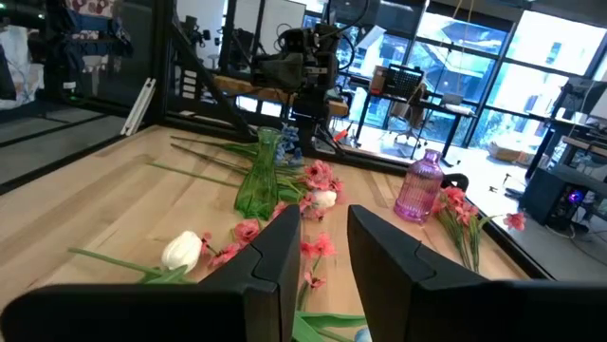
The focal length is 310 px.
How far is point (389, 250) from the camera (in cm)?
7.3
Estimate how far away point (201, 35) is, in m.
2.388
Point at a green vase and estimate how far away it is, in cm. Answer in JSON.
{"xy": [256, 202], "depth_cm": 50.4}
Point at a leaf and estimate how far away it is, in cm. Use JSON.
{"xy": [319, 319], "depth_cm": 30.4}
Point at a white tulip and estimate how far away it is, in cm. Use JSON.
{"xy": [182, 251], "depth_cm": 31.1}
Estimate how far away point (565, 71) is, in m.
4.046
